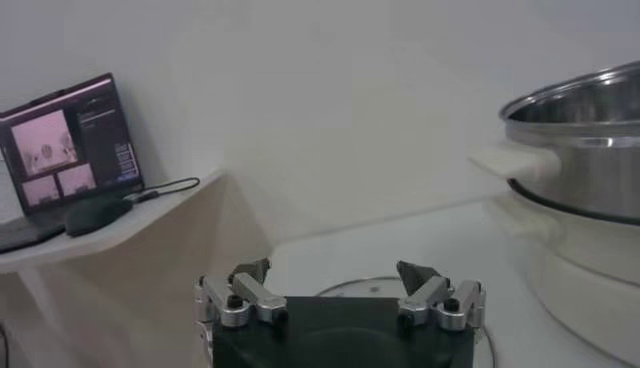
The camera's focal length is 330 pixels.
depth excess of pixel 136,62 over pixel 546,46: 13.2 centimeters
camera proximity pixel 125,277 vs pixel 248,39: pixel 248,39
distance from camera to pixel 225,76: 66.8 centimeters
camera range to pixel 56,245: 46.0 centimeters
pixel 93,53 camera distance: 70.0 centimeters
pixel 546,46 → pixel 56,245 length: 83.2 centimeters
